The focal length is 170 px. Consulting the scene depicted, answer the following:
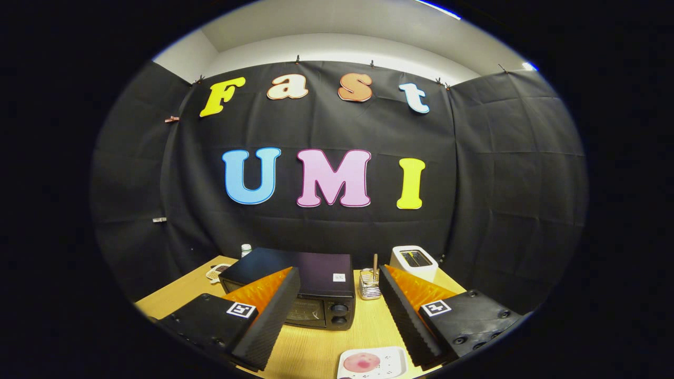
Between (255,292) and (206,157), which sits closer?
(255,292)

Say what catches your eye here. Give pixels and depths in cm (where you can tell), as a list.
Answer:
- white pop-up toaster [413,261]: 48.0 cm
- white plate [392,362]
- wooden table [321,347]
- patterned dish [216,272]
- black toaster oven [303,287]
- small white bottle [246,250]

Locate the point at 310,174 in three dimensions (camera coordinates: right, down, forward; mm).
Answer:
(-152, -122, 821)

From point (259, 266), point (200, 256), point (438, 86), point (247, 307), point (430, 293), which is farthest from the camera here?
point (438, 86)

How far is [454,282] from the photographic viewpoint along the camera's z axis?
48.7cm

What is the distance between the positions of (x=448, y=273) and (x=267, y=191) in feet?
4.173

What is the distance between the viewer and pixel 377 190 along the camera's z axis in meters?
0.864

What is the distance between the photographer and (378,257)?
87.0 centimetres

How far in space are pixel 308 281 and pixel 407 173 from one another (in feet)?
2.581

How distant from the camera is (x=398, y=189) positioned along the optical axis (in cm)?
88.0

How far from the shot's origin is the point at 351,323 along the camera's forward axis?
0.300m

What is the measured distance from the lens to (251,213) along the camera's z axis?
78.9 cm

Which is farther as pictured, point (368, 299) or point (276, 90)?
point (276, 90)

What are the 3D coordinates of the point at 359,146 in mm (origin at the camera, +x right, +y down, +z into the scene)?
(93, -293, 848)

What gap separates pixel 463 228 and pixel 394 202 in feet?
1.741

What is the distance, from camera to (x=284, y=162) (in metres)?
0.804

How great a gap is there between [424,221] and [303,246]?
2.255ft

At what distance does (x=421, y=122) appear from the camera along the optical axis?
90.5cm
